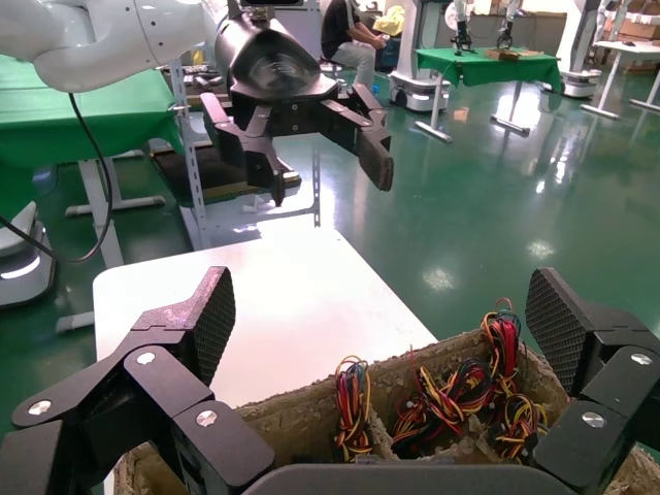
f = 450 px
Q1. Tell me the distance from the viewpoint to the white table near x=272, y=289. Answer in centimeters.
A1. about 98.6 cm

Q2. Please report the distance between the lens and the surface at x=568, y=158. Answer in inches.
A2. about 140.9 in

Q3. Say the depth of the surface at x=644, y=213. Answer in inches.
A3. about 111.4 in

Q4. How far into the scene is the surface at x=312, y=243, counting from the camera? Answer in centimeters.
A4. about 114.8 cm

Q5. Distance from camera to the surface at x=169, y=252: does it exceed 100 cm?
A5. yes

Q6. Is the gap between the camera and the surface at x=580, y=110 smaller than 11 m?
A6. yes

